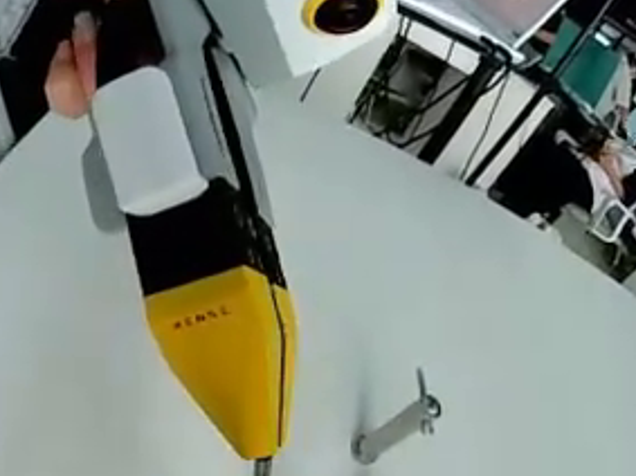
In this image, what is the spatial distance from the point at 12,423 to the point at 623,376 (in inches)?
25.47

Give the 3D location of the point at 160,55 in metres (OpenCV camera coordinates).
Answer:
(-0.037, -0.046, 0.107)

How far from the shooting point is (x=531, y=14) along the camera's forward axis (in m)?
0.54

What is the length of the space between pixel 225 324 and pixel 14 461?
0.15 metres

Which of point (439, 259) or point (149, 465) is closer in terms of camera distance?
point (149, 465)

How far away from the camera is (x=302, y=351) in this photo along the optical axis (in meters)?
0.29

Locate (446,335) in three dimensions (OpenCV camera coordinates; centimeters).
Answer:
(10.6, 7.7, 37.2)

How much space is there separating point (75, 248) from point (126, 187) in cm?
19.3

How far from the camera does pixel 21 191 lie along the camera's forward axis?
0.27 m

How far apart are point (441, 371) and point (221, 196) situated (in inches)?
11.18

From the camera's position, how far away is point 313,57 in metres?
0.16

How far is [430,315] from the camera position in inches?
14.97

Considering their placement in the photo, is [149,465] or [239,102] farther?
[149,465]

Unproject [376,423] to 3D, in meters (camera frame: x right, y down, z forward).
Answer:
(0.039, 0.113, 0.278)

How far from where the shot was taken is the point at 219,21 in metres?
0.13

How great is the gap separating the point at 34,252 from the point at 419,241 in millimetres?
335

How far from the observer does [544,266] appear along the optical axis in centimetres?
57.6

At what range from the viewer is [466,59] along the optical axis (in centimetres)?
184.6

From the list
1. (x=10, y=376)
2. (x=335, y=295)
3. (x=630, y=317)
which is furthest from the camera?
(x=630, y=317)

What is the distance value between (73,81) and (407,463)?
0.891 feet

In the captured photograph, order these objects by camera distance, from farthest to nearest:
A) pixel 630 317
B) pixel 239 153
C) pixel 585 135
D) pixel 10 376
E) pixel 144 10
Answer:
pixel 585 135 > pixel 630 317 > pixel 10 376 > pixel 239 153 > pixel 144 10

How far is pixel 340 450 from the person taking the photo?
253 millimetres

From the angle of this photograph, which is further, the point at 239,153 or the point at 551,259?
the point at 551,259
